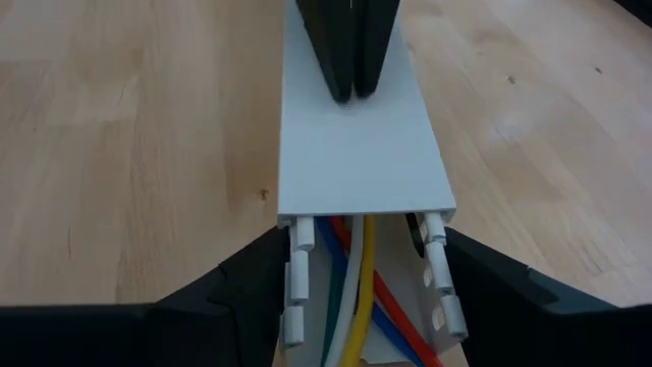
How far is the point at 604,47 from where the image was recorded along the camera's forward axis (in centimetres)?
25.6

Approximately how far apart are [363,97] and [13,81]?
0.210 metres

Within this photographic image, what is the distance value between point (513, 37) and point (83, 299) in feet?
1.034

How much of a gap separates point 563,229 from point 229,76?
198mm

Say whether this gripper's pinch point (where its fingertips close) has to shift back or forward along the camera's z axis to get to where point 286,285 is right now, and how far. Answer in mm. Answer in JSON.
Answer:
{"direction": "back", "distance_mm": 22}

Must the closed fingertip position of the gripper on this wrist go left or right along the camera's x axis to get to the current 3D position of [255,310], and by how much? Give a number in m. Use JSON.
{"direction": "left", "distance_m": 0.027}

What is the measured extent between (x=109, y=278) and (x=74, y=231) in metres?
0.029

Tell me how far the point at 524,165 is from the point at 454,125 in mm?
42

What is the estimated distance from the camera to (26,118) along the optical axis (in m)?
0.173

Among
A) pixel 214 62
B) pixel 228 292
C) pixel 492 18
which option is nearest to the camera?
pixel 228 292

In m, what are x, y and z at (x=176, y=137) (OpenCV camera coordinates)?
(-0.080, -0.025, 0.172)

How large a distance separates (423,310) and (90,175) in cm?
15.9

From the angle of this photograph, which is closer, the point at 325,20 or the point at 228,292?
the point at 228,292

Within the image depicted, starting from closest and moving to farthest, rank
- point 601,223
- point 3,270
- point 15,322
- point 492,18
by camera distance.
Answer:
point 15,322 → point 3,270 → point 601,223 → point 492,18

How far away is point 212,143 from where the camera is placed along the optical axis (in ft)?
0.561

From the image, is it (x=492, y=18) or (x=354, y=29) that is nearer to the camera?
(x=354, y=29)

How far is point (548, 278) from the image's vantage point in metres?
0.071

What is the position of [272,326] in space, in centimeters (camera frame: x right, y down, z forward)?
(-1.5, 3.6, 8.5)

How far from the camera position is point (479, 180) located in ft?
0.549

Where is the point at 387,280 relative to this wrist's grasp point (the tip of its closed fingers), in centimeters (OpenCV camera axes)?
(1.2, 1.8, 1.8)

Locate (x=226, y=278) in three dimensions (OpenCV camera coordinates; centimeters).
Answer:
(-2.2, 2.0, 7.0)

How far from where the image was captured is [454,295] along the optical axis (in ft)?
0.288

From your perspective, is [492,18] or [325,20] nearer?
[325,20]

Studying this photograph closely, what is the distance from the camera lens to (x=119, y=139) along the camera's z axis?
0.169 m

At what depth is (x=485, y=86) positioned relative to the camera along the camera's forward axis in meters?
0.216

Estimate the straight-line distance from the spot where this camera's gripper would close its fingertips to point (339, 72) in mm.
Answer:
57

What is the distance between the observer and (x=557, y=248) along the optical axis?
147mm
